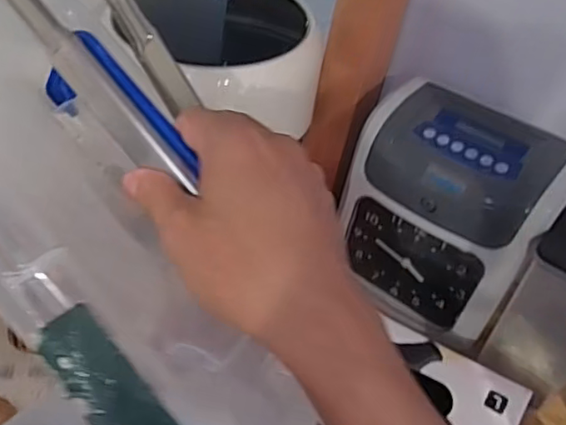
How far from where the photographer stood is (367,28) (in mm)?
600

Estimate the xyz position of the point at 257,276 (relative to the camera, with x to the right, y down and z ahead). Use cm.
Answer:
(-1.1, 2.5, 23.0)

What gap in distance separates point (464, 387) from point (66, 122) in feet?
1.36

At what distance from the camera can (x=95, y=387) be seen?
0.629ft

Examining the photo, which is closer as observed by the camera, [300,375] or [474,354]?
[300,375]

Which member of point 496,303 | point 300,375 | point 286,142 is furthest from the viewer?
point 496,303

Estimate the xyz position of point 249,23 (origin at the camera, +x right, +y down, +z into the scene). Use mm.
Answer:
(-49, -256, 812)

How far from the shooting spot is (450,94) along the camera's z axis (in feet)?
1.98

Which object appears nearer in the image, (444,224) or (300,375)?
(300,375)

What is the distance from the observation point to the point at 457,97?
603 mm

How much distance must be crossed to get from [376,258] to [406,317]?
69mm

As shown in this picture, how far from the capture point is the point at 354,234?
25.71 inches

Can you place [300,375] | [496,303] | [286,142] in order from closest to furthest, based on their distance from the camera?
1. [300,375]
2. [286,142]
3. [496,303]

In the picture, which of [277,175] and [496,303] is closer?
[277,175]

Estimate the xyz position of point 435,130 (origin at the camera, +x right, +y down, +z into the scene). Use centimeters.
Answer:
(13.9, -7.6, 57.9)

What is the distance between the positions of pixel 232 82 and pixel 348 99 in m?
0.15

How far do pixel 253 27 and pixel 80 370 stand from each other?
697 millimetres

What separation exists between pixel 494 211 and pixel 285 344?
0.36 meters

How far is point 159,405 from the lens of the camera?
19.5 cm

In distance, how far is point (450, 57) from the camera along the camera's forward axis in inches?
24.06

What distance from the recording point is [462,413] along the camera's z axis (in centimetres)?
52.4

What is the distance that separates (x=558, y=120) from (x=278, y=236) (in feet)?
1.47

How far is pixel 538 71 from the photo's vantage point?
579 mm
